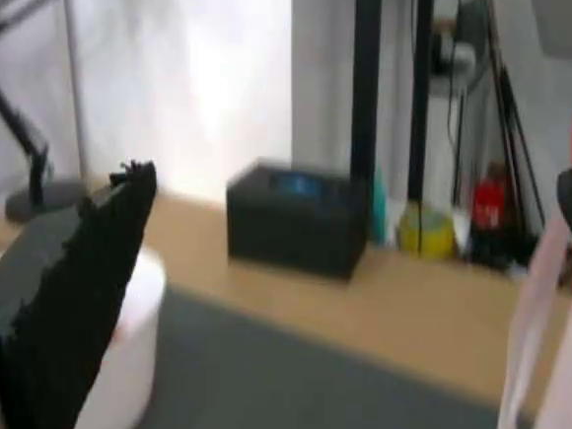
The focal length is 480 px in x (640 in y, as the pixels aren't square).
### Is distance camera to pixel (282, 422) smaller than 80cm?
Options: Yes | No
Yes

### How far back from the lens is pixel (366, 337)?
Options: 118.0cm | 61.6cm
61.6cm

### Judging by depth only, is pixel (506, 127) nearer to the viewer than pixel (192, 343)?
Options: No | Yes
No

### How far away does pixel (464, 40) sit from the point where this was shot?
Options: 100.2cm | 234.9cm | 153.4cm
234.9cm

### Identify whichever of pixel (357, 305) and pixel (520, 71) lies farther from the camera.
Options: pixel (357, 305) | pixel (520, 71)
pixel (520, 71)

